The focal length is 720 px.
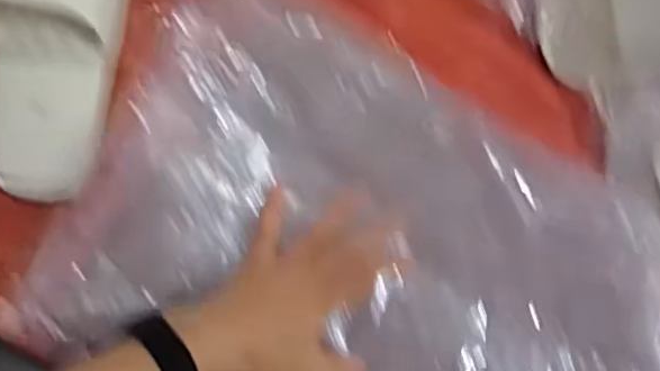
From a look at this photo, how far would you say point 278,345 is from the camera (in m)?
0.493

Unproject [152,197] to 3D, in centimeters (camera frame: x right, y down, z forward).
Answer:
(-12.6, 0.9, 50.9)

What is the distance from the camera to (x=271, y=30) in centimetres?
50.0

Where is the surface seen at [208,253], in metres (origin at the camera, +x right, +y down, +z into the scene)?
(-0.087, 0.050, 0.511)

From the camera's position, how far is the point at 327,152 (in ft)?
1.682

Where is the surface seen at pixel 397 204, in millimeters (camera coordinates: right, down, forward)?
(48, 14, 512)

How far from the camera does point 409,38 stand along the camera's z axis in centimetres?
56.0

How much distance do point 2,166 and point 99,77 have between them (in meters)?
0.098

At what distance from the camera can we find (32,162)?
0.531 m

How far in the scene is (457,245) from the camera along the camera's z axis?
50.9 cm

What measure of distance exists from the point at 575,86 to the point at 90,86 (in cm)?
35.4

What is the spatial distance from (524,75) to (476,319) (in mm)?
186

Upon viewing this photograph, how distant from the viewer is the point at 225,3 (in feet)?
1.624

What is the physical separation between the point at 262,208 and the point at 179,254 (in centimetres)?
6.8

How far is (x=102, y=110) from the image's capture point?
0.534 m

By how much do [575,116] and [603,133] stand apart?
0.077 ft

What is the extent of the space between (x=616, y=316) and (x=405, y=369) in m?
0.154

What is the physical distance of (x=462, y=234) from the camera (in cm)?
50.7
